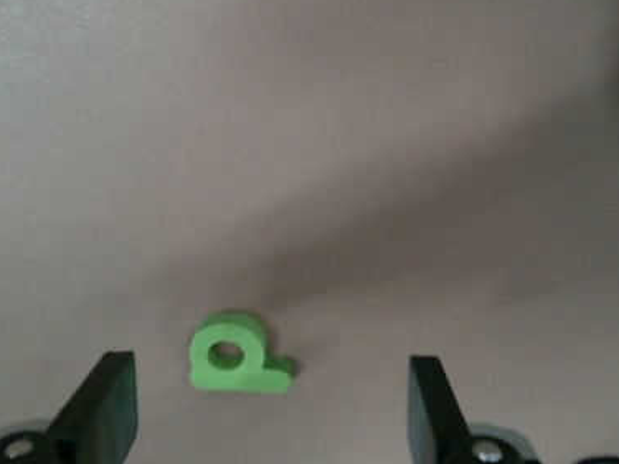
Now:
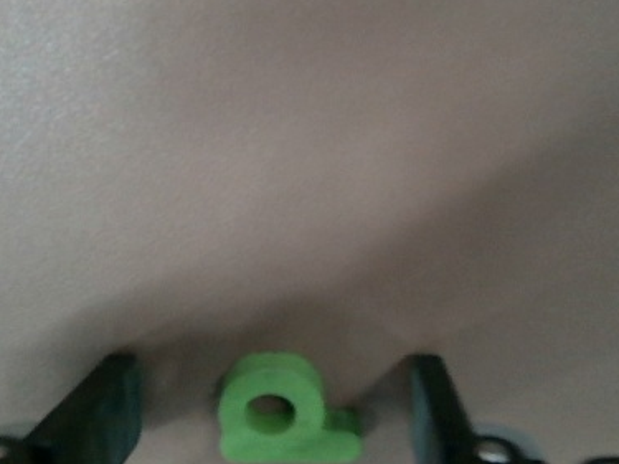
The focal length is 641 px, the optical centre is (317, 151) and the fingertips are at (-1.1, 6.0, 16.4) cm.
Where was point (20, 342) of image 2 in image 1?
[27, 310]
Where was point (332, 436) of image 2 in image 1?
[270, 374]
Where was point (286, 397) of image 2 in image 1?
[238, 344]
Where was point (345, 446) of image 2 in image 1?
[279, 381]
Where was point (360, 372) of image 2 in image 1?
[295, 324]
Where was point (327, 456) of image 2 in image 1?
[265, 388]
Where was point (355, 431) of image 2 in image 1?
[287, 371]
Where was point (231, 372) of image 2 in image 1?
[200, 324]
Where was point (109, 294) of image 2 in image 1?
[111, 267]
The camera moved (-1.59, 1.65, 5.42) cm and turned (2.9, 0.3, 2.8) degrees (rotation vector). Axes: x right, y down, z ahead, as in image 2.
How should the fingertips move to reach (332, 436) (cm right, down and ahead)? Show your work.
Same point in image 1: (270, 374)
Lens distortion: small
Corrected for the turn = (270, 374) rotated by (-2.9, -0.3, -2.8) degrees = (278, 413)
Shift in x = 278 - 332 = -54 px
Pixels from centre = 278 - 317 = -39 px
Depth = (focal length · move right - pixels from centre · move ahead) / shift = (641 · (-1.59) - (-39) · 5.42) / (-54) = (-1019.19 - (-211.38)) / (-54) = -807.81 / (-54) = 15.0 cm
Right of the camera = (x - centre x) · depth / focal length = (332 - 317) · 15.0 / 641 = 0.4 cm
Down from the camera = (y - centre y) · depth / focal length = (436 - 151) · 15.0 / 641 = 6.7 cm
From the fingertips = (right, down, depth) - fingertips = (0.4, 6.7, 15.0) - (-1.1, 6.0, 16.4) = (1.5, 0.7, -1.4) cm
If I closed now, would that point be between the fingertips? yes
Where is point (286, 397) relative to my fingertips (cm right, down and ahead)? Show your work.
Same point in image 1: (238, 344)
Lens distortion: small
Corrected for the turn = (238, 344) rotated by (-2.9, -0.3, -2.8) degrees = (244, 384)
Shift in x = 244 - 286 = -42 px
Pixels from centre = 244 - 317 = -73 px
Depth = (focal length · move right - pixels from centre · move ahead) / shift = (641 · (-1.59) - (-73) · 5.42) / (-42) = (-1019.19 - (-395.66)) / (-42) = -623.53 / (-42) = 14.8 cm
Right of the camera = (x - centre x) · depth / focal length = (286 - 317) · 14.8 / 641 = -0.7 cm
Down from the camera = (y - centre y) · depth / focal length = (397 - 151) · 14.8 / 641 = 5.7 cm
From the fingertips = (right, down, depth) - fingertips = (-0.7, 5.7, 14.8) - (-1.1, 6.0, 16.4) = (0.4, -0.3, -1.6) cm
If I closed now, would that point be between the fingertips? yes
